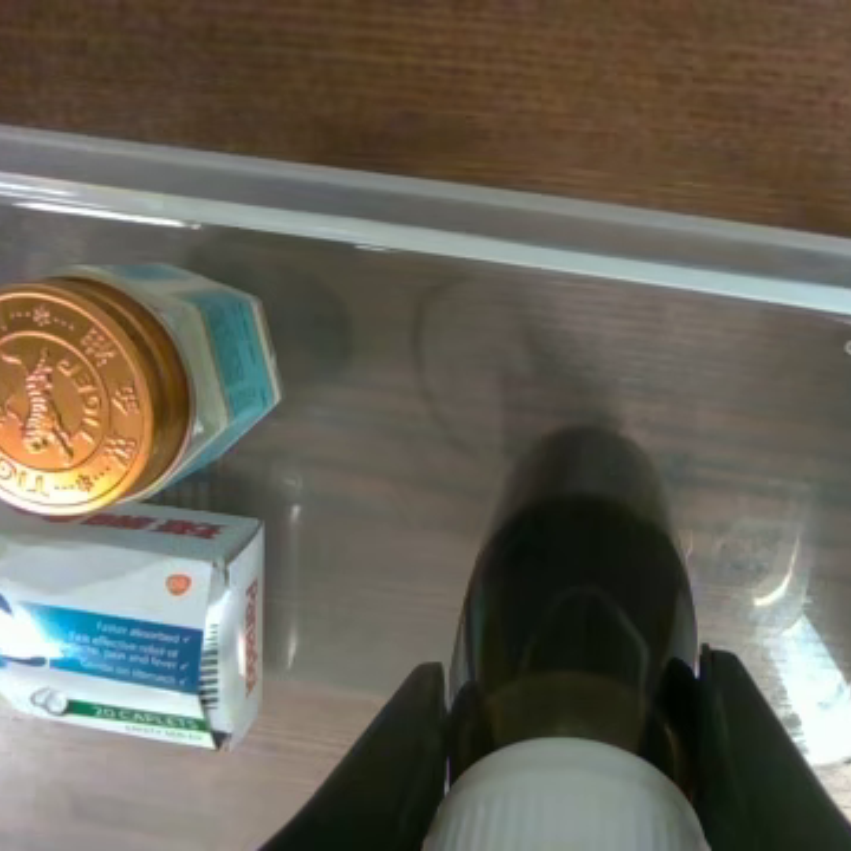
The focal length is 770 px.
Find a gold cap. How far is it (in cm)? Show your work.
Location: (65, 412)
Endpoints: (63, 280), (63, 514)
Apparent span = 514 - 280 = 234 px
Actual span: about 3.9 cm
Depth = focal length * actual span / apparent span = 770 * 3.9 / 234 = 12.8 cm
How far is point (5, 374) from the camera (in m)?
0.123
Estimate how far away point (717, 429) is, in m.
0.172
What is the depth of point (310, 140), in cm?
16.4
